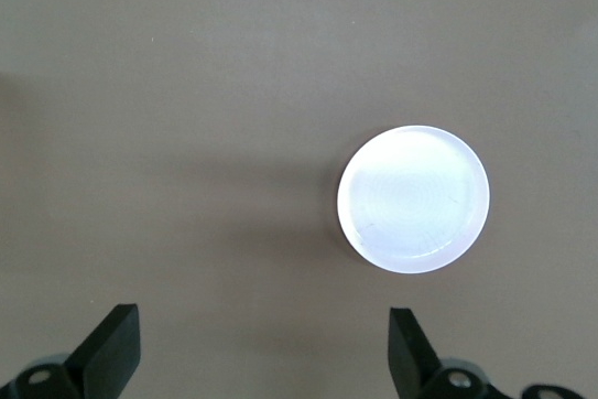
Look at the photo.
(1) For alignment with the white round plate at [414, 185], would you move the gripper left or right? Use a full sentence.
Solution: From the hand's current position, the white round plate at [414, 185] is to the right.
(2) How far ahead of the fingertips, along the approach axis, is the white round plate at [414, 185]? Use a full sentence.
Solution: In the gripper's forward direction, the gap from the tips to the white round plate at [414, 185] measures 362 mm.
